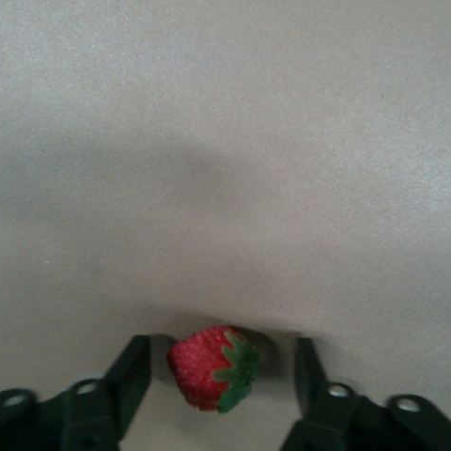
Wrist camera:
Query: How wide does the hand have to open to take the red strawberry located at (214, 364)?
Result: 3.3 cm
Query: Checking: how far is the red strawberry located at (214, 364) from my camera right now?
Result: 13.4 cm
